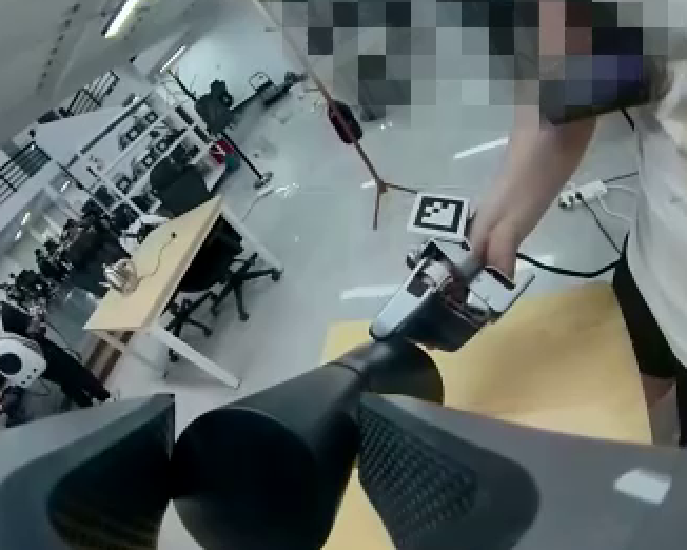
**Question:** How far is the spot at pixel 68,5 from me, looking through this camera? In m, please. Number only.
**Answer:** 1.590

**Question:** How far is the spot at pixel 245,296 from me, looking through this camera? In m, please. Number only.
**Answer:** 2.516

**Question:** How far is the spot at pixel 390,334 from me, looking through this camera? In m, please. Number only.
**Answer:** 0.364

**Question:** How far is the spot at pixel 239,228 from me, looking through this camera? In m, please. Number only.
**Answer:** 2.022

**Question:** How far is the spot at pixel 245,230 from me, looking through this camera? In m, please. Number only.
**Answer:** 2.064

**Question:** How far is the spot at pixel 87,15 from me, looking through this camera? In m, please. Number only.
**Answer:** 1.982

